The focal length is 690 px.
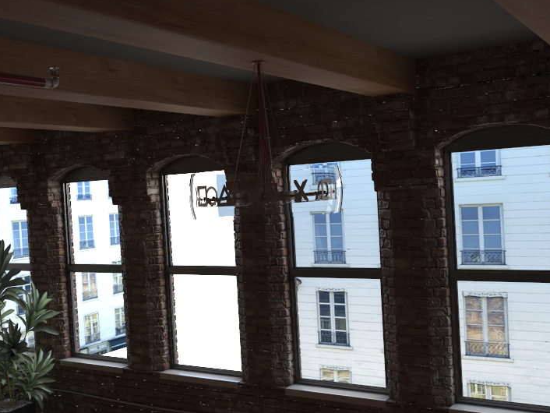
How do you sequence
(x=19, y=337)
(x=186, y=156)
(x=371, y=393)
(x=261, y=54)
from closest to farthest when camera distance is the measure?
(x=261, y=54)
(x=371, y=393)
(x=186, y=156)
(x=19, y=337)

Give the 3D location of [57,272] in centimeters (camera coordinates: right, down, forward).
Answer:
(-245, 74, 772)

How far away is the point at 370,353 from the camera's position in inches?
231

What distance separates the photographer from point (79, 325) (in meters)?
7.74

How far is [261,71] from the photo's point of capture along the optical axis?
154 inches

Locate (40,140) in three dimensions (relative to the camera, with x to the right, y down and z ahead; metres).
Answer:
(-2.60, -0.73, 7.60)

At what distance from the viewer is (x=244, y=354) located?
640 centimetres

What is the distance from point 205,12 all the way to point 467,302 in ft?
11.1

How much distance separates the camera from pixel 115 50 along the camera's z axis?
436 cm

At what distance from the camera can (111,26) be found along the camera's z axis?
2712mm

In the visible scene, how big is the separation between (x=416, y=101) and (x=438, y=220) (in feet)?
3.08

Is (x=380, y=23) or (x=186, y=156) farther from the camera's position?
(x=186, y=156)

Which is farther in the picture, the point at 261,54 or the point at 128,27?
the point at 261,54

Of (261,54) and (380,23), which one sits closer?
(261,54)

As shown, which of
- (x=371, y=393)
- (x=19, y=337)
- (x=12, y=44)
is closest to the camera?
(x=12, y=44)

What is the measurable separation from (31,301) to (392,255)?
405 cm

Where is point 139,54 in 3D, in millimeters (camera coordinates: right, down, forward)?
(-900, -1002, 4547)

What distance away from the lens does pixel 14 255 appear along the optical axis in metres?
8.30

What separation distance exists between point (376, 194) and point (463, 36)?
164 cm

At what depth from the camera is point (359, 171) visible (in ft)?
19.3

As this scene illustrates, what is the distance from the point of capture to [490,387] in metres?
5.37

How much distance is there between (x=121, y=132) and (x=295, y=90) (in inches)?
74.7

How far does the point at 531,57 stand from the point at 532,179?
89 centimetres
